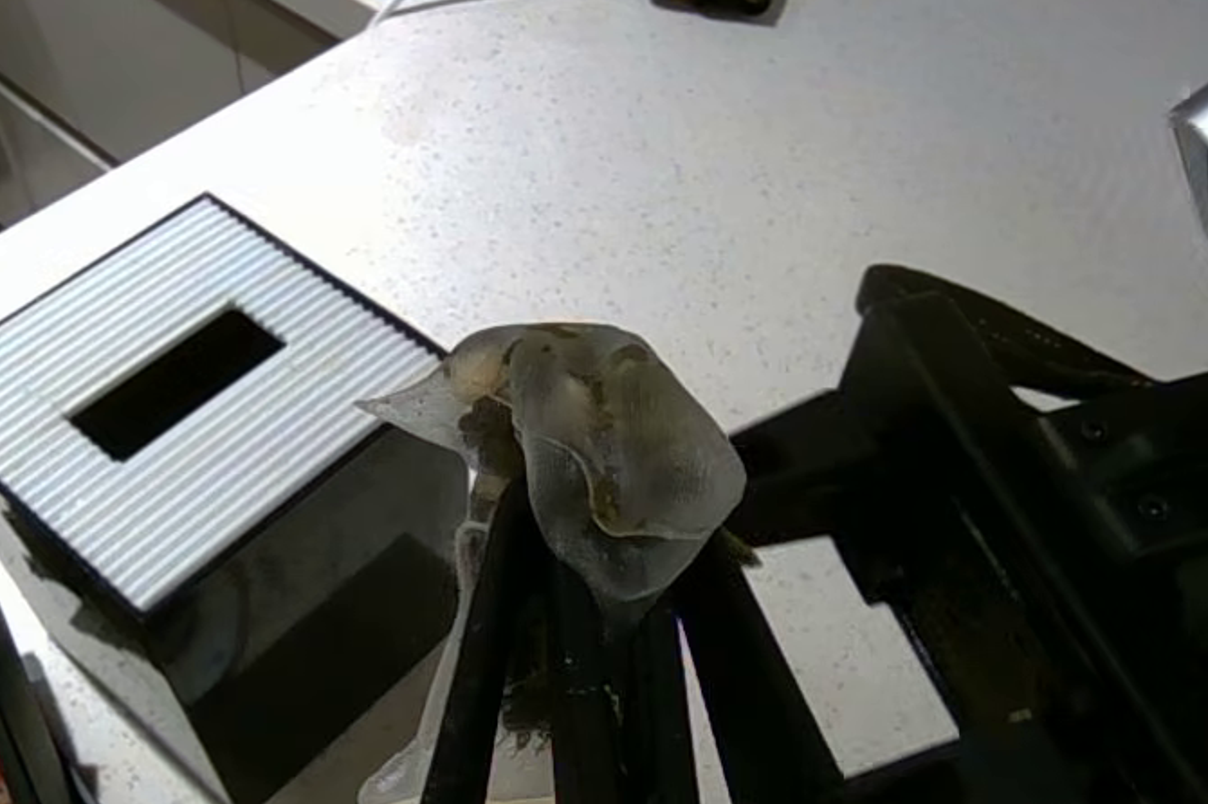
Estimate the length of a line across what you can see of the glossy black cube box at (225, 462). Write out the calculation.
Physical span ≈ 19.3 cm
Edge pixels: (95, 262), (379, 697)
Apparent span = √((379 - 95)² + (697 - 262)²) = 520 px
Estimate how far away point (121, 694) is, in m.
0.436
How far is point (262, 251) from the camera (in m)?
0.410
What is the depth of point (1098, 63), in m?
0.743
